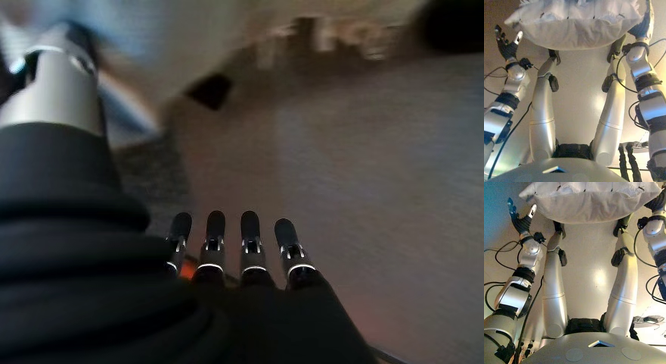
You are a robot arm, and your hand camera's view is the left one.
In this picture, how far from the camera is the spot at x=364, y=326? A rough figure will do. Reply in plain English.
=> Maybe 54cm.
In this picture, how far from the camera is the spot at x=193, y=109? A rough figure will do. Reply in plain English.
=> Maybe 50cm.
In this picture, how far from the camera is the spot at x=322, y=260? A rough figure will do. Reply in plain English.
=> Maybe 51cm.
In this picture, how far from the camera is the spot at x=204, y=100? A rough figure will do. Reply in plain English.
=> Maybe 48cm.
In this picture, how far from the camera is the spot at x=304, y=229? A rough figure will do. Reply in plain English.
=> Maybe 50cm.
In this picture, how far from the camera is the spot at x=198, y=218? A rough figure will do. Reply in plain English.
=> Maybe 67cm.
